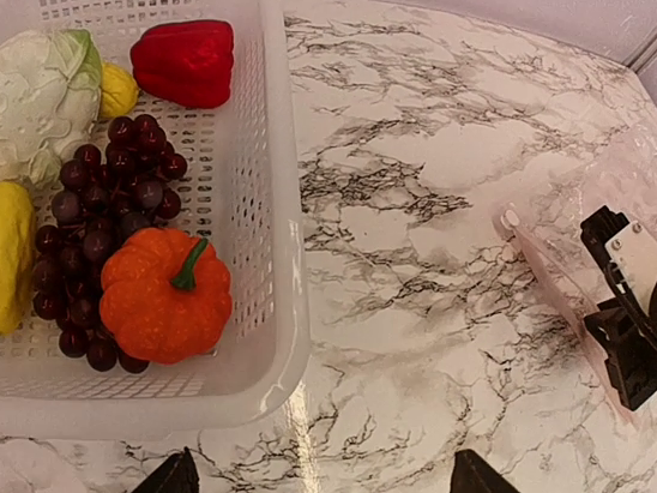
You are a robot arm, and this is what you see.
Not the pixel distance, the real one: how far is pixel (423,437) from pixel (595,215)? [meters]
Answer: 0.200
Not the pixel distance, the real one: how far is pixel (549,317) from pixel (342,356)? [meters]
Answer: 0.197
Not the pixel distance, the real one: how far is pixel (291,253) from pixel (646,446)? [meters]
Answer: 0.409
